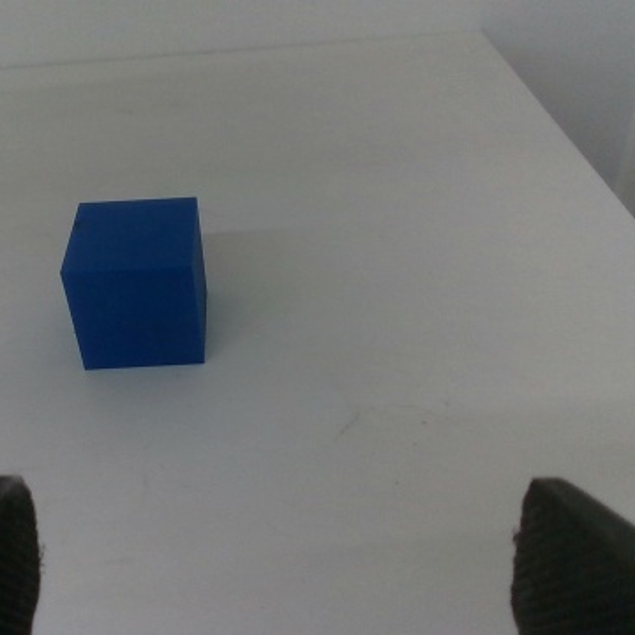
How far forward, along the gripper's axis, is the blue cube seen at (133, 272) from the tips of the jaws?
About 18.8 cm.
Exercise: find the lateral displacement from the fingertips to the blue cube seen at (133, 272).
4.5 cm left.
